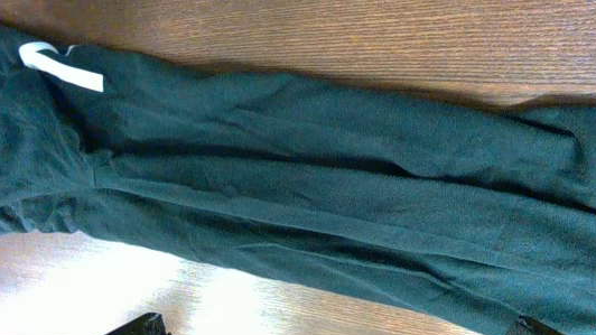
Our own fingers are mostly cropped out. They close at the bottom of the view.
If the gripper were to line up with the dark grey-green cloth garment at <469, 216>, would it shift left or right?
Should be right.
What's the remaining forward stroke to the dark grey-green cloth garment at <469, 216>, in cm?
The dark grey-green cloth garment at <469, 216>: 15.3 centimetres.
